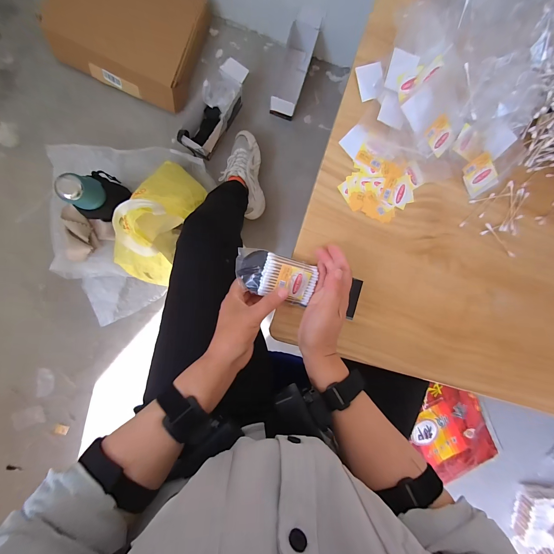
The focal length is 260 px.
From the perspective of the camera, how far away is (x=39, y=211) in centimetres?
83.3

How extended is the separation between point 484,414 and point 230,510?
1366mm

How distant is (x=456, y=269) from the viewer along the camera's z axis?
39.8 centimetres

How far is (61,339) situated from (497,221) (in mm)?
1177

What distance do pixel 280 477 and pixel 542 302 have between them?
0.499 m

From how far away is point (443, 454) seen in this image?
103.2cm

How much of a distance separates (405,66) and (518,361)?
0.479m

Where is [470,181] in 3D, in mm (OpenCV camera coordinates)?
(288, -142, 383)

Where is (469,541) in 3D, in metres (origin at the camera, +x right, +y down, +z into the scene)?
(0.155, 0.213, 0.207)

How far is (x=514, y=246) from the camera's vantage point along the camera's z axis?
1.321 feet

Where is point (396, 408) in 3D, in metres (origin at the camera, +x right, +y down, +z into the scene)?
(0.191, 0.210, 0.410)

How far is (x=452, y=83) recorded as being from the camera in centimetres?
35.0

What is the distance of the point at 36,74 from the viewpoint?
29.29 inches

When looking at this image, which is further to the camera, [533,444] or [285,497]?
[533,444]

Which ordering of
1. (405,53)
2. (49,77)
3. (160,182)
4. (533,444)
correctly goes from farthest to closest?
(533,444) → (49,77) → (160,182) → (405,53)

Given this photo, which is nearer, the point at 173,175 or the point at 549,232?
the point at 549,232

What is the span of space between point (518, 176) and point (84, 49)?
3.503 ft

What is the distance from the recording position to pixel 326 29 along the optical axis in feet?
2.643

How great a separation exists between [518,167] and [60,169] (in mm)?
1109

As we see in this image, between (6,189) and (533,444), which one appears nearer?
(6,189)

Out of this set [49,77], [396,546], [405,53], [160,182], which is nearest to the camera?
[396,546]

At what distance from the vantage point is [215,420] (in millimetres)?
287

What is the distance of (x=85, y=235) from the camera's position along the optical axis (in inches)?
29.77
